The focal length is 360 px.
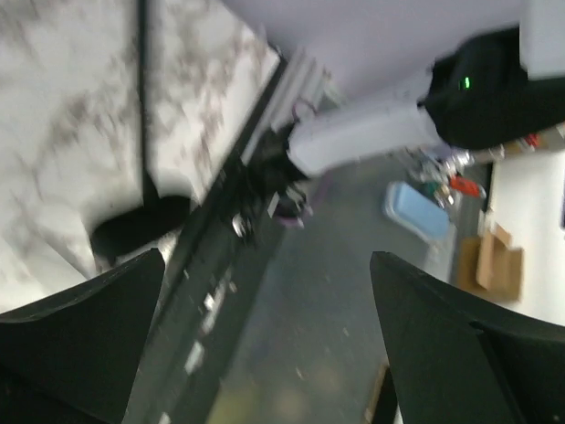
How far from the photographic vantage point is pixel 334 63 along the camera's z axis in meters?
0.723

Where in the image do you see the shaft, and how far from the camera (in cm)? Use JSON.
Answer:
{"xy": [142, 93], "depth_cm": 53.6}

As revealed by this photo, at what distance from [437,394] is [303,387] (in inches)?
22.13

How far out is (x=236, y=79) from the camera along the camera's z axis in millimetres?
642

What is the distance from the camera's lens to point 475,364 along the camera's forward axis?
0.070 m

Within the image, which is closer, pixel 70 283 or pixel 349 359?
pixel 70 283

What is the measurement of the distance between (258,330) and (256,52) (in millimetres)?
503

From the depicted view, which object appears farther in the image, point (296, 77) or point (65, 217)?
point (296, 77)

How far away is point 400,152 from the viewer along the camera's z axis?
86.6 cm

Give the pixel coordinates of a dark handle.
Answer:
(141, 225)

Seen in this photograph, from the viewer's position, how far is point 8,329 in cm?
7.0

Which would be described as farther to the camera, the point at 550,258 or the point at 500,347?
the point at 550,258

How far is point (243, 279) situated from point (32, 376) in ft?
1.660

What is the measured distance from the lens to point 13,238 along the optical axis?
41.6cm

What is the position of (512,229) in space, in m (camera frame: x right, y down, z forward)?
(1.555, 0.121, 2.384)

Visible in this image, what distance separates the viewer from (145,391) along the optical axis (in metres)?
0.463

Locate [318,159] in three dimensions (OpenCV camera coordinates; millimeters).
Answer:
(46, -67, 462)

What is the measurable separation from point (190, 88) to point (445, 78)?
0.403 meters

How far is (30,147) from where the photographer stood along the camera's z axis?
44.4 cm
